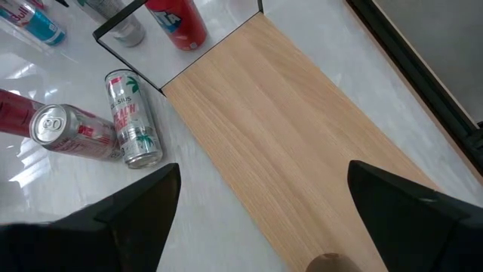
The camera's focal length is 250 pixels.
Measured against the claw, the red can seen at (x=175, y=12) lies left.
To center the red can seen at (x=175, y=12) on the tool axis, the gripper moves 10.2 centimetres to the left and 9.8 centimetres up.
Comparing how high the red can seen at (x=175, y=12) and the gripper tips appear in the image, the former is higher.
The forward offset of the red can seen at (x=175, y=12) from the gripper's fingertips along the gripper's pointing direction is 29.4 centimetres.
